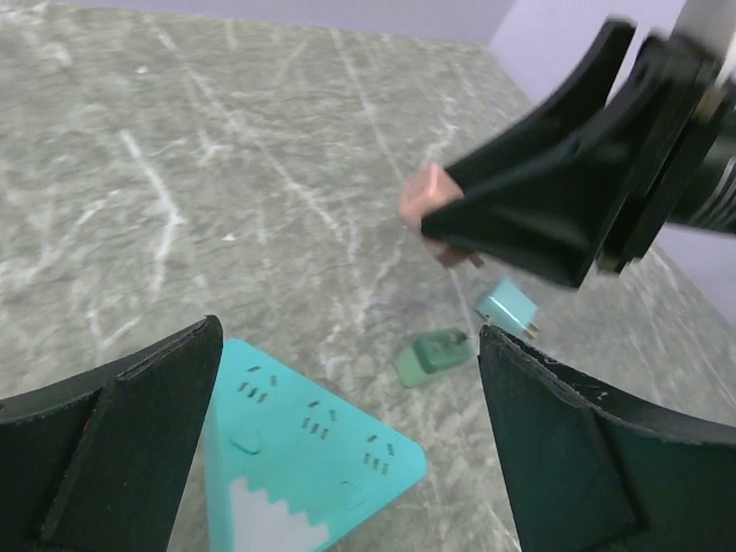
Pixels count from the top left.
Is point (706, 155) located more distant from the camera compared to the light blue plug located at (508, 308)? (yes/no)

No

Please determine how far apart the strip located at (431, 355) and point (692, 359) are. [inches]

Somewhere around 16.2 in.

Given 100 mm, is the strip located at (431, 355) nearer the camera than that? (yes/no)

No

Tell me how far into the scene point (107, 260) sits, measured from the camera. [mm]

About 301 mm.

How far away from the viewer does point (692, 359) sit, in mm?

533 mm, roughly.

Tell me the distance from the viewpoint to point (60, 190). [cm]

Somewhere near 31.4 cm.

